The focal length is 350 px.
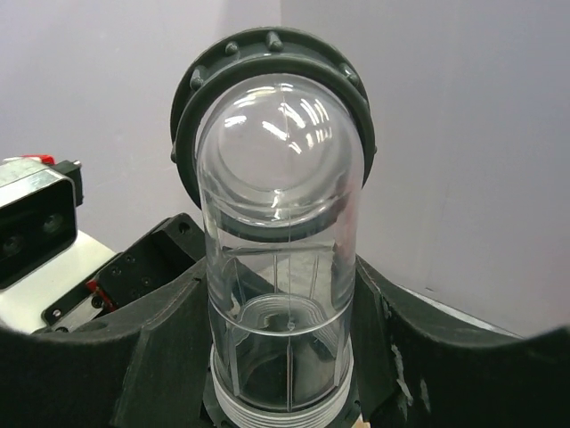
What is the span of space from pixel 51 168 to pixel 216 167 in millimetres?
100

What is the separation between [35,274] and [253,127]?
0.130 m

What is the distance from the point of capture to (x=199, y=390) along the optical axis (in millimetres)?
113

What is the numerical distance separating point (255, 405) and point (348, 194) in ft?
0.239

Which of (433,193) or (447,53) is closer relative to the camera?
(447,53)

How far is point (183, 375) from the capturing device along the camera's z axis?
0.313ft

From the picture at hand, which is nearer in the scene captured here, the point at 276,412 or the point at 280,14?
the point at 276,412

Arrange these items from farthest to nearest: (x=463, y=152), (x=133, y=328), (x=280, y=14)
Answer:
1. (x=280, y=14)
2. (x=463, y=152)
3. (x=133, y=328)

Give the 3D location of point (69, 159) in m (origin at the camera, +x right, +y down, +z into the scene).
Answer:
(-0.353, -0.096, 0.568)

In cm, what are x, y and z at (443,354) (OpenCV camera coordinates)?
(2.5, 2.2, 5.5)

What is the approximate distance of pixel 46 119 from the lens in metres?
0.529

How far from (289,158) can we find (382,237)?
799 millimetres

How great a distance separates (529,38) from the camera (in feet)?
1.744

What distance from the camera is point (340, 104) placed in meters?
0.097

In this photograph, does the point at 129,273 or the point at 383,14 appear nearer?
the point at 129,273

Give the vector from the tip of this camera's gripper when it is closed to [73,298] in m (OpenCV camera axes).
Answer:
(-0.096, 0.018, 0.010)

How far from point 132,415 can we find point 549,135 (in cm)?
68.4

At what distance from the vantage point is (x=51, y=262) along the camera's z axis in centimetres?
16.1

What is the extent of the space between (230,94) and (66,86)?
1.876ft

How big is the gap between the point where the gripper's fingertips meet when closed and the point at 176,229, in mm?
71

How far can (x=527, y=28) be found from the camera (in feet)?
1.737

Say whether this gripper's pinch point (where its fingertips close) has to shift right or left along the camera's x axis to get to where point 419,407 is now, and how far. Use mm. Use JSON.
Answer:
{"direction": "right", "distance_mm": 27}

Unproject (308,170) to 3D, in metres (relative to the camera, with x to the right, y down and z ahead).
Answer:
(0.006, -0.012, 0.091)

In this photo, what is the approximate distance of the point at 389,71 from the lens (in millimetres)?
693

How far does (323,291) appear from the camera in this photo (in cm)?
10.2

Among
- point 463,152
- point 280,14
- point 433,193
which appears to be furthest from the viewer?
point 280,14

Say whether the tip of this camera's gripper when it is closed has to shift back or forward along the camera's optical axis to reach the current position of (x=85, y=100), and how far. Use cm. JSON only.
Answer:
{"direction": "forward", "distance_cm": 41.1}
